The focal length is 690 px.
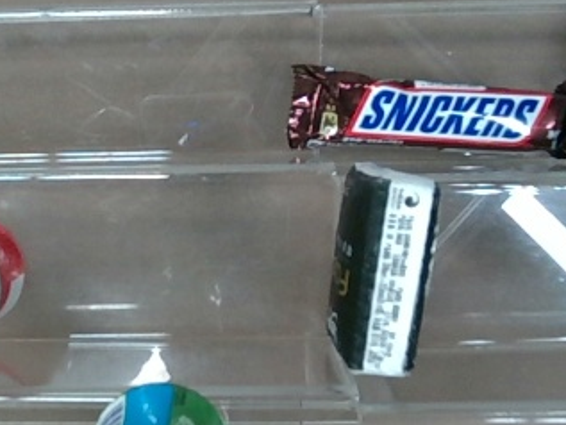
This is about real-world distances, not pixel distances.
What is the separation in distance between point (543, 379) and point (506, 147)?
0.411 ft

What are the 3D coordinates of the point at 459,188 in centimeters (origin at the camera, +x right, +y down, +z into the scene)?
(9.6, -1.3, 40.1)

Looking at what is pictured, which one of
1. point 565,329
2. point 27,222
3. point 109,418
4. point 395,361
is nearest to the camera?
point 109,418

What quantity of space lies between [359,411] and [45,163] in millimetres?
223

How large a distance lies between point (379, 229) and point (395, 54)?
0.165 meters

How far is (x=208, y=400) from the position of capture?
24.4cm

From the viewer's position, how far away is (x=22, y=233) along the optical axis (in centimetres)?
37.8

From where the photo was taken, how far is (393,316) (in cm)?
26.2

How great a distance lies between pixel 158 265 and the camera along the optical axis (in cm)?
38.8

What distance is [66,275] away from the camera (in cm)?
38.3

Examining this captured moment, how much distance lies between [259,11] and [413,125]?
0.106m

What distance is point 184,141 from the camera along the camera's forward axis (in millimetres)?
384

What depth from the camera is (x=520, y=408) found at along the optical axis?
0.273 metres

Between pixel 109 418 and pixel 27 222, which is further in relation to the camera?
pixel 27 222

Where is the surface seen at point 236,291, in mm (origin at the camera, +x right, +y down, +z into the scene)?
(-27, 46, 394)

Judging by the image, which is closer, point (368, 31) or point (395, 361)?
point (395, 361)

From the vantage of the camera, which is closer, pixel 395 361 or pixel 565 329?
pixel 395 361

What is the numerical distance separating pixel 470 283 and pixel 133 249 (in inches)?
7.62

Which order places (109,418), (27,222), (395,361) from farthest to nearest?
(27,222) → (395,361) → (109,418)

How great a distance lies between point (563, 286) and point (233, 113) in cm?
21.2

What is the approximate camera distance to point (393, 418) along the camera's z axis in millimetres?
267

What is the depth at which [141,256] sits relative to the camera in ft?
1.267

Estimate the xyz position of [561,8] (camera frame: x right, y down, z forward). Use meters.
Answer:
(0.147, -0.109, 0.400)
